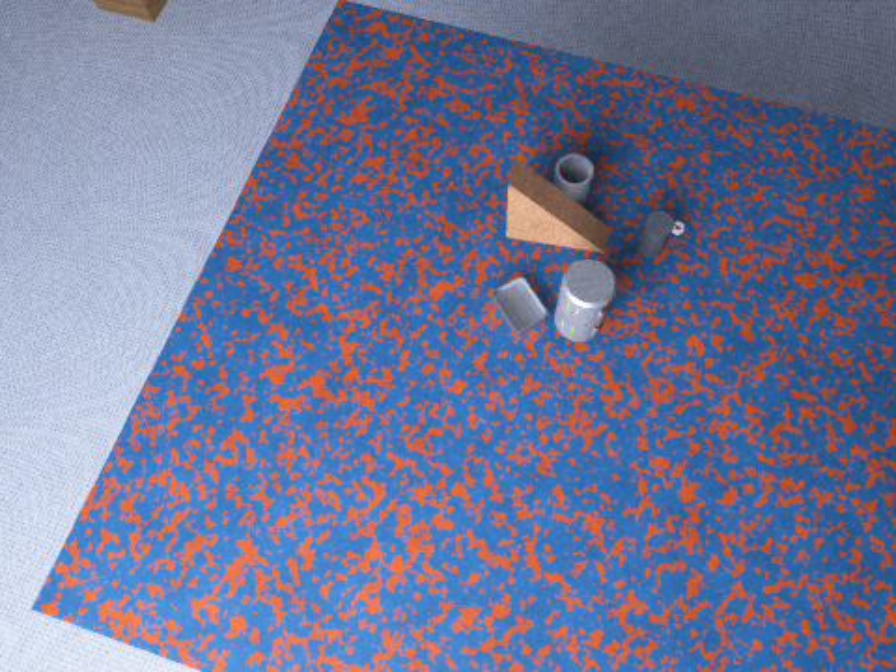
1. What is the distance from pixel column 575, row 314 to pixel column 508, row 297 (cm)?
around 13.3 centimetres
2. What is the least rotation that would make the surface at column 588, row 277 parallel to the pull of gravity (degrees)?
around 90°
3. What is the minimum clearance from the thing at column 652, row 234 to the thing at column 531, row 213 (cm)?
around 4.2 centimetres
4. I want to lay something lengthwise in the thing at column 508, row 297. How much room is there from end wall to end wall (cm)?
around 6.6 centimetres
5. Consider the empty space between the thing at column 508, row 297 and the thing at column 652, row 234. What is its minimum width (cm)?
around 16.3 centimetres
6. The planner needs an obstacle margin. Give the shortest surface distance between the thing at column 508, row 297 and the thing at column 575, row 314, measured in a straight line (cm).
around 1.0 centimetres
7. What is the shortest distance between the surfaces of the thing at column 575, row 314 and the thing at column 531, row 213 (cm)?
around 7.5 centimetres
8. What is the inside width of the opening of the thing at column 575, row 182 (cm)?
around 4.3 centimetres
